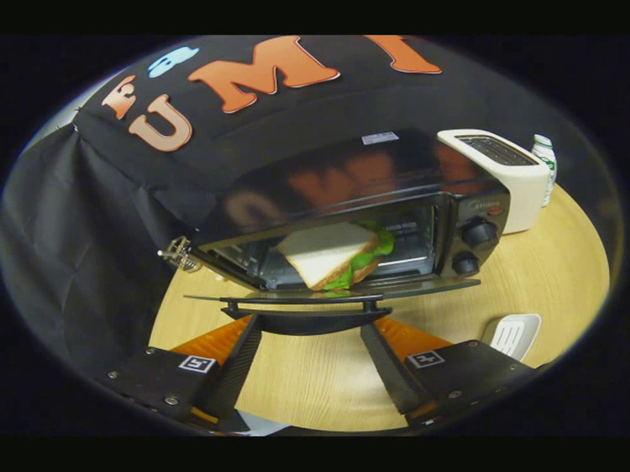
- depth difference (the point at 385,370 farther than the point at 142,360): 3.6 cm
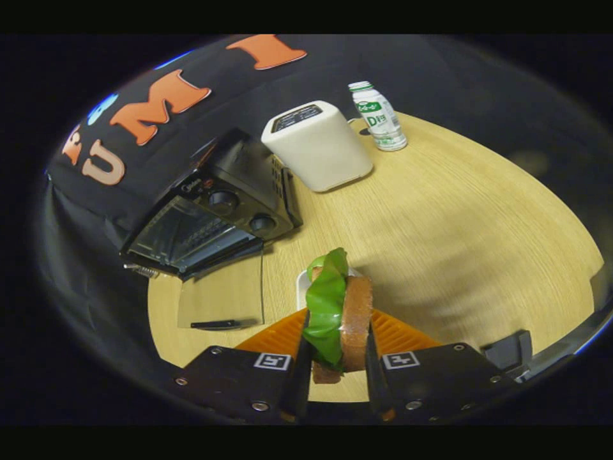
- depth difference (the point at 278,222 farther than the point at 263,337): 17.5 cm
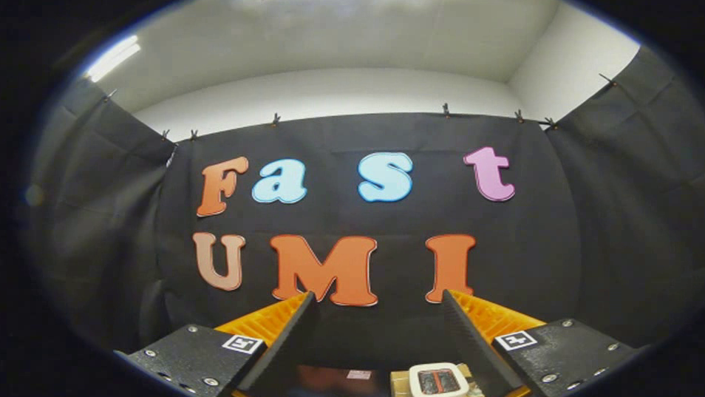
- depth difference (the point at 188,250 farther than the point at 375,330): 15.4 cm
